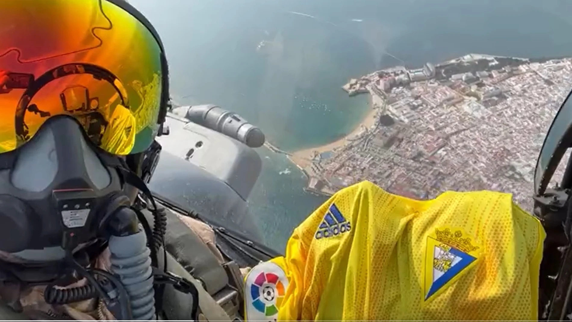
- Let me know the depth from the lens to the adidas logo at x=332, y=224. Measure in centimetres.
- The depth is 127 centimetres.
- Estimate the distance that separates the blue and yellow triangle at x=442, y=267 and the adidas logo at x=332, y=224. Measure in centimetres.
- About 16 centimetres apart.
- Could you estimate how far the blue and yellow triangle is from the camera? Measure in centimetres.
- About 119 centimetres from the camera.
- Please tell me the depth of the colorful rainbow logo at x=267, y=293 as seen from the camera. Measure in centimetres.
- Depth: 128 centimetres.
